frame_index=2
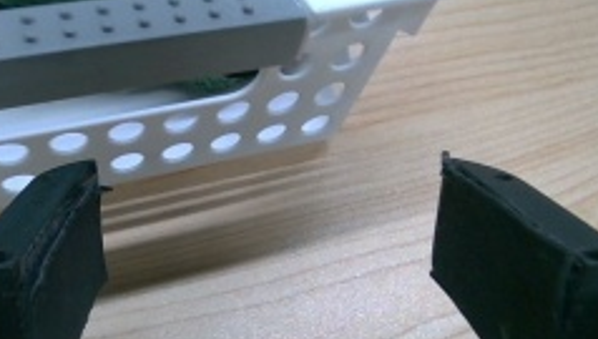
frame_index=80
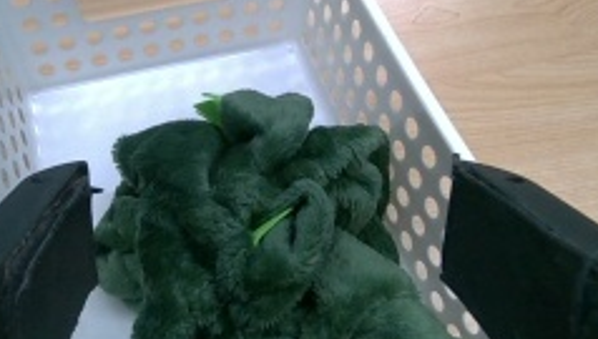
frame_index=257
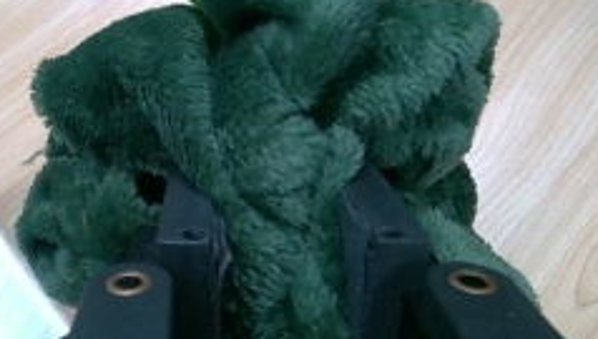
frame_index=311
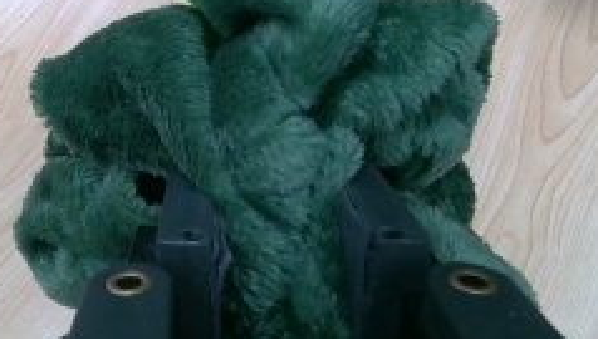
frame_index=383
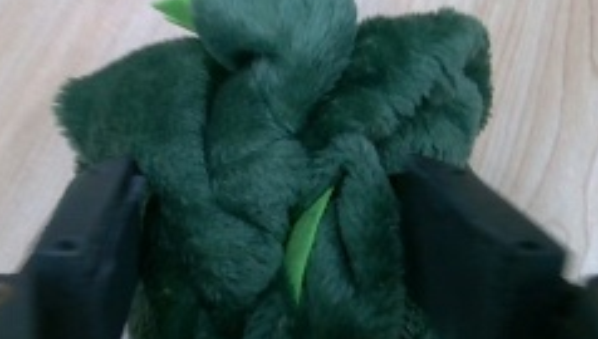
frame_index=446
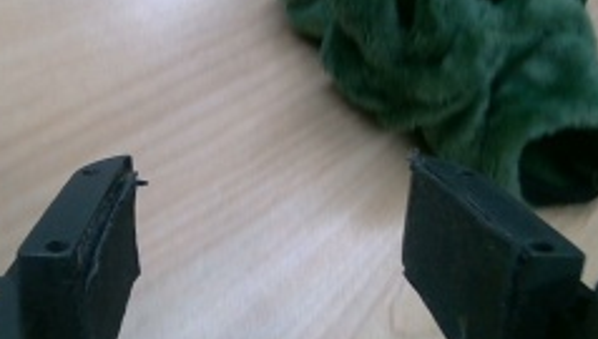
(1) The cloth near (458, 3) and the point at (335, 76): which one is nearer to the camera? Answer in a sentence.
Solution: It looks like the cloth near (458, 3) is nearer.
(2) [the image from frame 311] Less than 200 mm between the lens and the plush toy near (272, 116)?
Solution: yes
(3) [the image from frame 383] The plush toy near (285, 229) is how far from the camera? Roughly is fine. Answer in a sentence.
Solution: The depth is 86 mm.
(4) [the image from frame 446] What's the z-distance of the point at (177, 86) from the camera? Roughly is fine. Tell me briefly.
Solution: Estimated at 211 mm.
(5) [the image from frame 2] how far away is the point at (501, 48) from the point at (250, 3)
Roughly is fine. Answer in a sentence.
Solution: My estimate is 155 mm.
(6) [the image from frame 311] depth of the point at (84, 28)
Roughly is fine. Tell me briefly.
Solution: Approximately 294 mm.
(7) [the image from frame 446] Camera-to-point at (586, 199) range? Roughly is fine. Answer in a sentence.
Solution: It's roughly 207 mm from the lens.
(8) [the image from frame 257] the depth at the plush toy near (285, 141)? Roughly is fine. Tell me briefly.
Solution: 86 mm from the camera.
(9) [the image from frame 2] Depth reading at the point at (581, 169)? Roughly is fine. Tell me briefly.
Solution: Estimated at 200 mm.
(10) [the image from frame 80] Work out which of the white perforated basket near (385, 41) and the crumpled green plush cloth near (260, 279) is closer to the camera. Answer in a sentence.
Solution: The crumpled green plush cloth is nearer the lens.
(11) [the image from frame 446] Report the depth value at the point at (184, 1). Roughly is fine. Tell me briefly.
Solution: 242 mm or so.
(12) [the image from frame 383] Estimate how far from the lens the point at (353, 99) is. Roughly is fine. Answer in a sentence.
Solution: That's 93 mm.
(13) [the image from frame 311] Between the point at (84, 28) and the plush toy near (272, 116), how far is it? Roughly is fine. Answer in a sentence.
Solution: They're about 249 mm apart.
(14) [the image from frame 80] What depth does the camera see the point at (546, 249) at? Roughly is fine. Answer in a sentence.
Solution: It's roughly 80 mm from the lens.
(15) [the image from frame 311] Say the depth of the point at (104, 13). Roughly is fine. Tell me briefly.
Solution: About 299 mm from the camera.
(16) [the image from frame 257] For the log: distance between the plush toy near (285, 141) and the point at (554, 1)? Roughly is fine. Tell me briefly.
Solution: Looks like 379 mm.
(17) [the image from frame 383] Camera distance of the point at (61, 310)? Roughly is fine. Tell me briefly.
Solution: Depth: 66 mm.
